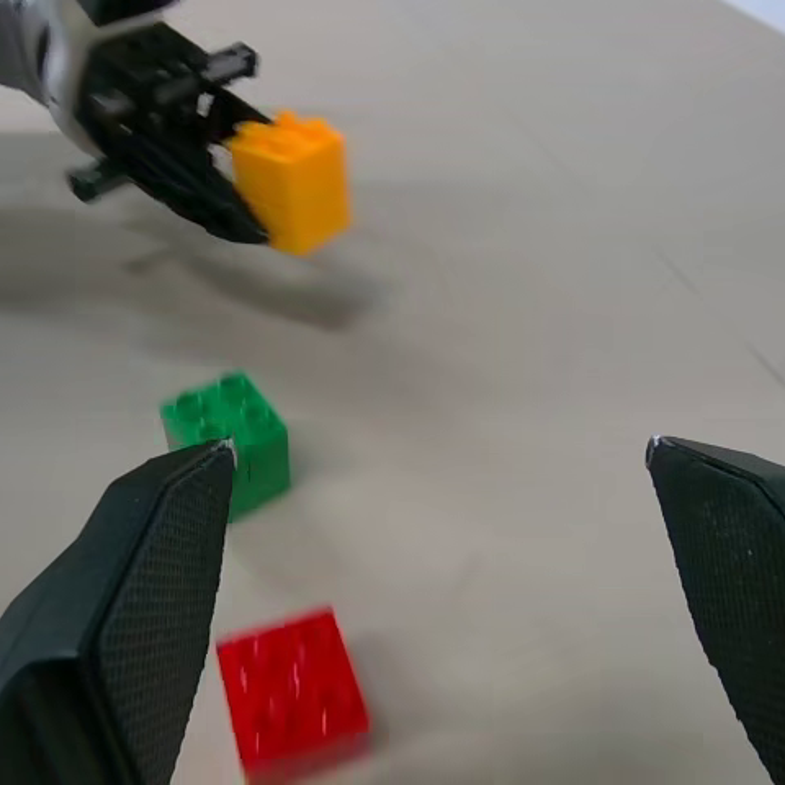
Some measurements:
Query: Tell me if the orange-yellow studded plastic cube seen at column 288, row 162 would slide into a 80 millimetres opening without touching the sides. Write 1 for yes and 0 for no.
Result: 1
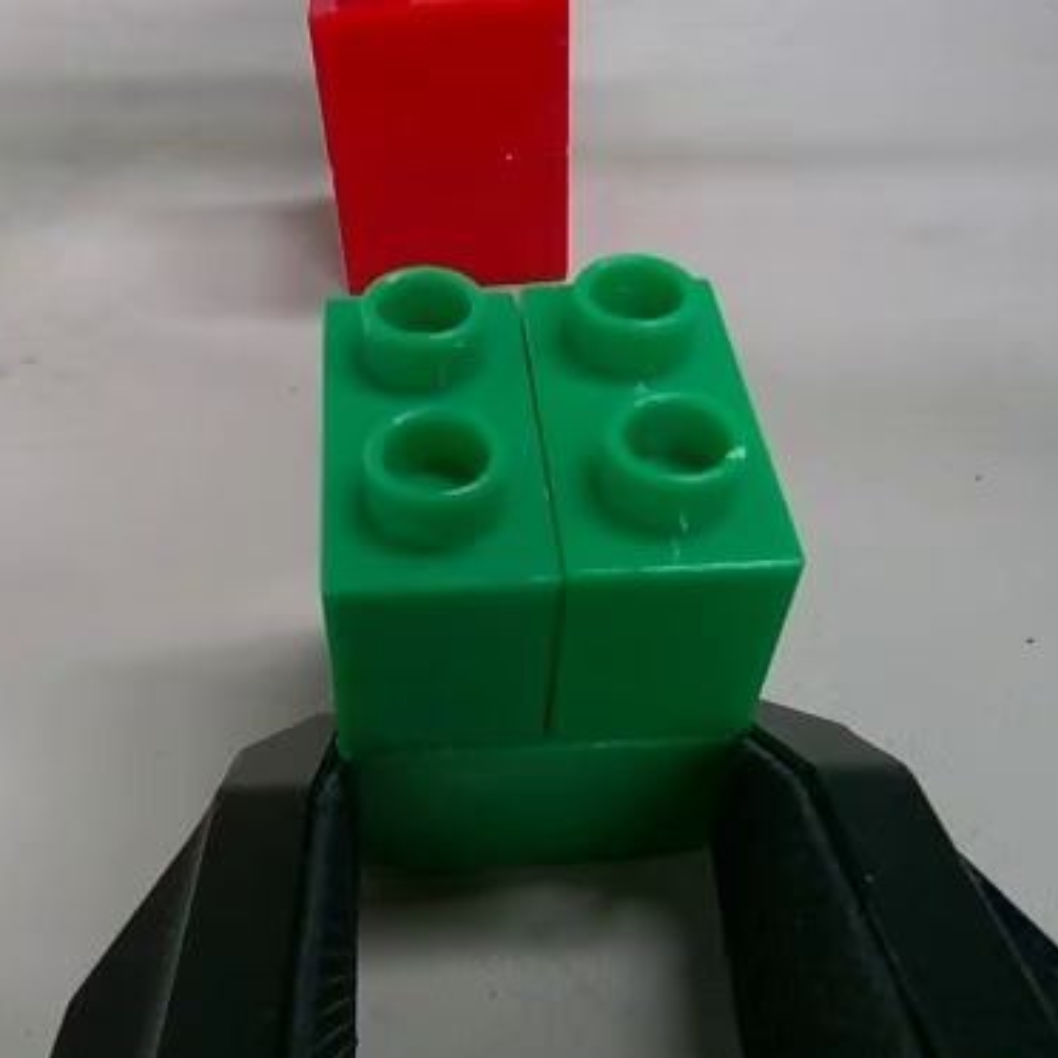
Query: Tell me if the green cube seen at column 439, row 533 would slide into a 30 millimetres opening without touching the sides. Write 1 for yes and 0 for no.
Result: 1
